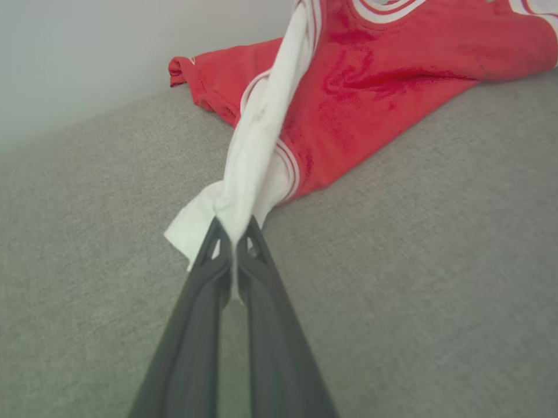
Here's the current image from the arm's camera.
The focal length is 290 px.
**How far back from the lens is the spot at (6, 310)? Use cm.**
15 cm

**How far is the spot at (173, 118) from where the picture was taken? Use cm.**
25 cm

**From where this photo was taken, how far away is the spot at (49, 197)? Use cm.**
20 cm

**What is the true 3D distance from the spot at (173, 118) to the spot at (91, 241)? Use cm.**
13 cm

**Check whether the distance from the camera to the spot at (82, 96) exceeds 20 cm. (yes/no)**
yes

